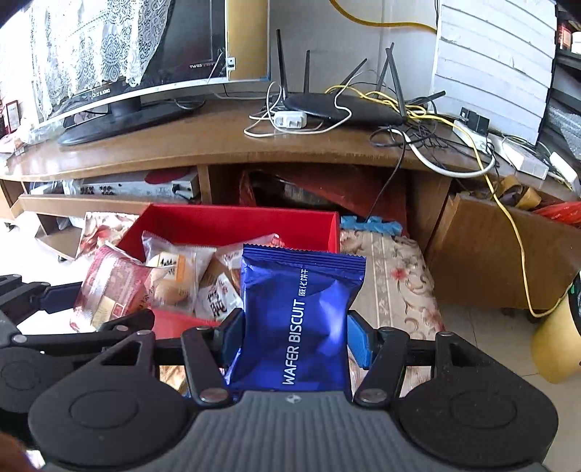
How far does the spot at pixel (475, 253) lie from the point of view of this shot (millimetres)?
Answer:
384 millimetres
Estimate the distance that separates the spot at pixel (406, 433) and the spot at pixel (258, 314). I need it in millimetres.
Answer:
102 millimetres
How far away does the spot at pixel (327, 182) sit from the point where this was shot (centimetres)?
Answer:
45.0 centimetres
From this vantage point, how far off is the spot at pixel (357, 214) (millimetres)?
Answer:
460 millimetres
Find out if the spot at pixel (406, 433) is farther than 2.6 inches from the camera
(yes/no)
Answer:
No
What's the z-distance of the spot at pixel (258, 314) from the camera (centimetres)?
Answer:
13.5 centimetres
